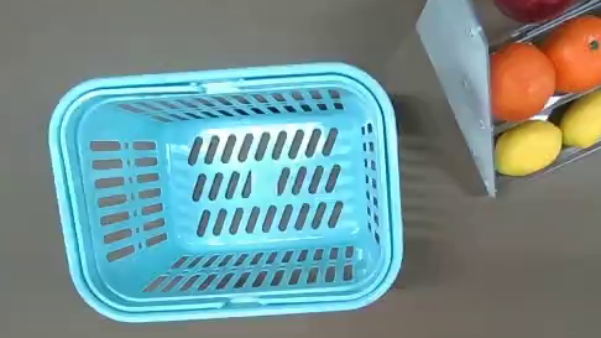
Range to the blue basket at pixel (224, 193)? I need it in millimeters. 627 mm
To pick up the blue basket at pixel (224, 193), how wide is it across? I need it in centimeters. 32.1 cm
